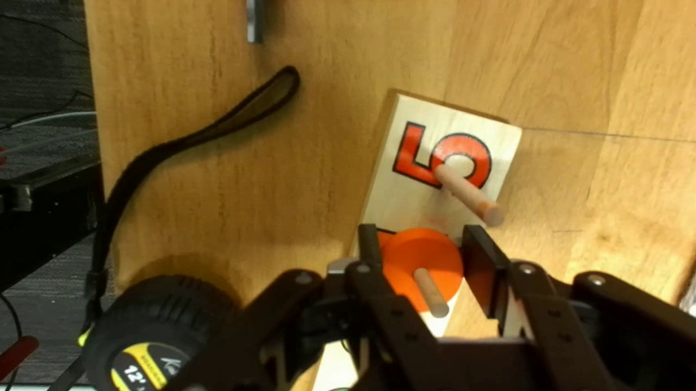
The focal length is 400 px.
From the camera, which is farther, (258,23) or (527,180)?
(527,180)

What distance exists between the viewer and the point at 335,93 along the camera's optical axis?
0.170 metres

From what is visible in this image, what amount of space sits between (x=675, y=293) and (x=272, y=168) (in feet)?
0.705

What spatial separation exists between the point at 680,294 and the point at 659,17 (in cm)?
13.9

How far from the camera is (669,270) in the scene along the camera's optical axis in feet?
0.667

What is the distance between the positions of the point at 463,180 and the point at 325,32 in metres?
0.083

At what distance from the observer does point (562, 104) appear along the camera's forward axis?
175mm

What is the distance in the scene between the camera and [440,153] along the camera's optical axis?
6.90 inches

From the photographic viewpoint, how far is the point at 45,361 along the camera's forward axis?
1256 millimetres

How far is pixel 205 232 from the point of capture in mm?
186

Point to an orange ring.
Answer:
(405,257)

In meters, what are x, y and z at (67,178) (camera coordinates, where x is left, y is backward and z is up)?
(0.397, -0.562, 0.027)

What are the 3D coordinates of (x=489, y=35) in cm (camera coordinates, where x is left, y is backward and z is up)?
(-5.8, -16.6, 6.8)

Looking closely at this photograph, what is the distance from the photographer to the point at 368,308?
0.099 metres

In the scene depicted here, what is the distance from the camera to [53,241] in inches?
20.69

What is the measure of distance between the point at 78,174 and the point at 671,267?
2.256ft

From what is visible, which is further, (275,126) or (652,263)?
(652,263)
